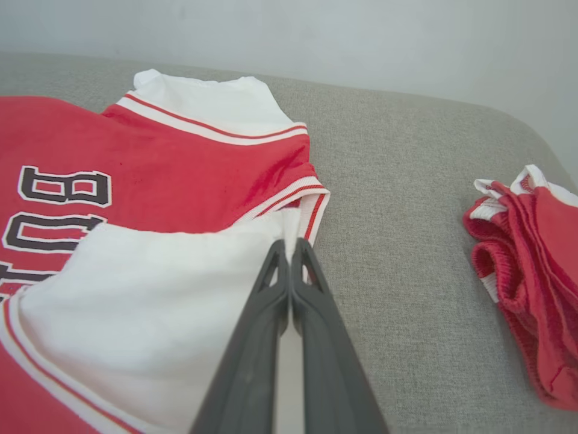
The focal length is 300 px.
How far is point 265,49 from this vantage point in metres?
0.470

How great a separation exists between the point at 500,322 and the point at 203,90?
1.000 feet

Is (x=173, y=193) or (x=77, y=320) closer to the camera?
(x=77, y=320)

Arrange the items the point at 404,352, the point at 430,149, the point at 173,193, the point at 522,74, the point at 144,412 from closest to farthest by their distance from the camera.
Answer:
1. the point at 144,412
2. the point at 404,352
3. the point at 173,193
4. the point at 430,149
5. the point at 522,74

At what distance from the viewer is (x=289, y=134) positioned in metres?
0.242

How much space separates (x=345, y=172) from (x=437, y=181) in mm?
82

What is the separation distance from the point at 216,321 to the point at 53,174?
159mm

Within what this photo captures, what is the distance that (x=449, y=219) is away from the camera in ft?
0.739

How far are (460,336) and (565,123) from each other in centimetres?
57.2

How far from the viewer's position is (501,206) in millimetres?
196

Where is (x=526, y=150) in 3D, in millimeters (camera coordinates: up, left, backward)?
(74, -263, -317)

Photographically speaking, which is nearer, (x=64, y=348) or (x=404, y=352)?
(x=64, y=348)

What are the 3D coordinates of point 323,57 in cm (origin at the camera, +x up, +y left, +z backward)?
(24.5, -5.3, -47.1)

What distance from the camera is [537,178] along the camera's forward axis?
0.184m

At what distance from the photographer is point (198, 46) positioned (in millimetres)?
476

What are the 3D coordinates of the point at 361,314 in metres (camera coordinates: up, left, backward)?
(-0.059, -0.044, -0.173)

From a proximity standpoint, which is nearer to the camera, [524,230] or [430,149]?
[524,230]

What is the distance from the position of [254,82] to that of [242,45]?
20.1cm

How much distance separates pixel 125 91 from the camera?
293 mm

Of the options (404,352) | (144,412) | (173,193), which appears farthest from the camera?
(173,193)

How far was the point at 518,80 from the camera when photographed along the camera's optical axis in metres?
0.466

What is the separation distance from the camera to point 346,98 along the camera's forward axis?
329 millimetres

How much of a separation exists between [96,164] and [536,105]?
64.2 centimetres
